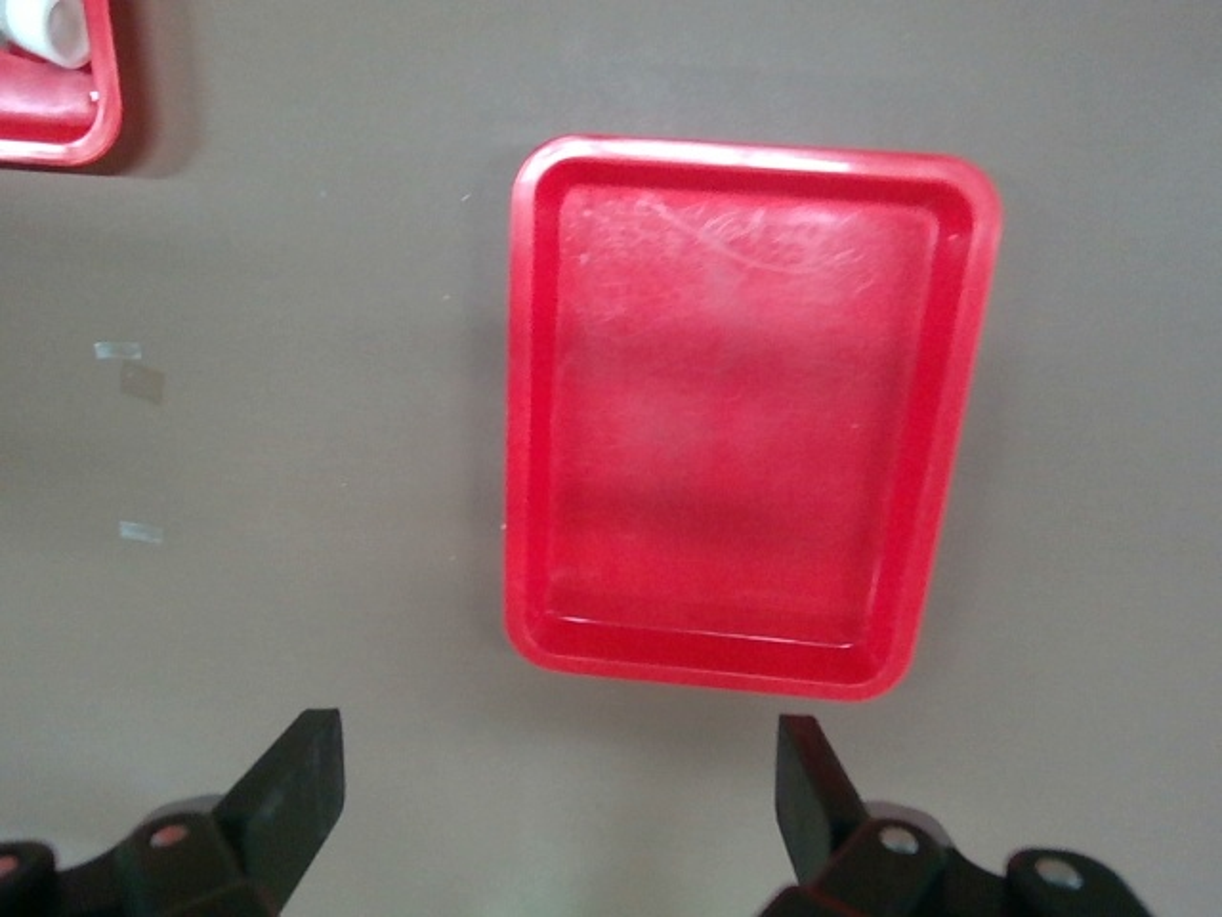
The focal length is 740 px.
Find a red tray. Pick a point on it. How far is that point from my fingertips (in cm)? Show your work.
Where the fingertips would meet: pixel (567, 730), depth ≈ 16.4 cm
Red tray: pixel (745, 323), depth ≈ 44.4 cm
Ahead = object depth - fingertip depth = 44.4 - 16.4 = 28.0 cm
Right of the fingertips ≈ 8.9 cm
Down from the fingertips ≈ -14.2 cm
Distance = √(ahead² + right² + down²) = √(28.0² + 8.9² + (-14.2)²) = 32.6 cm
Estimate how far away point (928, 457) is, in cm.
43.2
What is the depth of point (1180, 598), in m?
0.47
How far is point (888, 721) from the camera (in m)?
0.51
